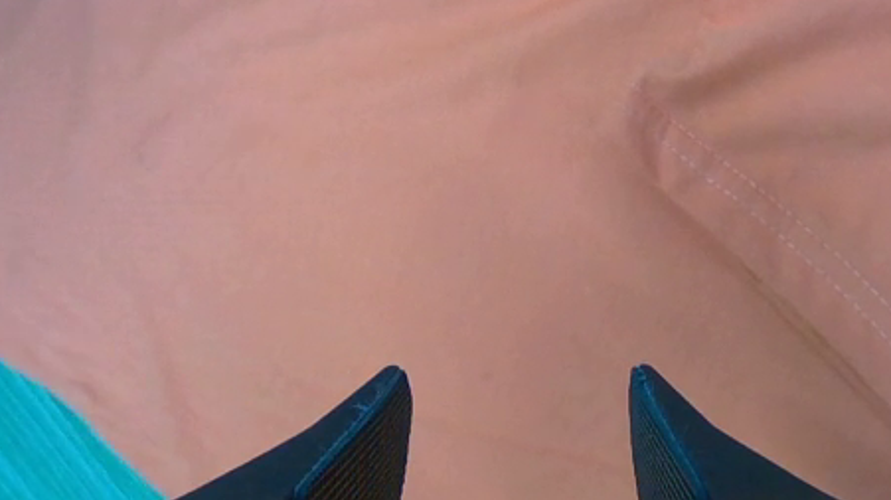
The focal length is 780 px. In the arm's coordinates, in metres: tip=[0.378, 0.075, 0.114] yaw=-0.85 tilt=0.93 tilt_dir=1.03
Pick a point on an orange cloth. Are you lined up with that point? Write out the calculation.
Orange cloth: pixel (522, 101)
Going straight down, the gripper lands at: (646, 346)
Offset right in the image ≈ -0.039 m
Offset up in the image ≈ 0.078 m
Image right, in the arm's axes = (cos(yaw), sin(yaw)) = (cos(-0.85), sin(-0.85)) = (0.660, -0.751)
Image up, in the arm's axes = (-sin(yaw), cos(yaw)) = (0.751, 0.660)
Move = offset right × image right + offset up × image up = -0.039 × (0.660, -0.751) + 0.078 × (0.751, 0.660) = (0.033, 0.081) m
Target = tip + move = (0.378, 0.075) + (0.033, 0.081) = (0.411, 0.156) m
Distance to move = √(0.033² + 0.081²) = 0.087 m
Lined up (within 0.02 m)? 0.087 ≥ 0.02, so no
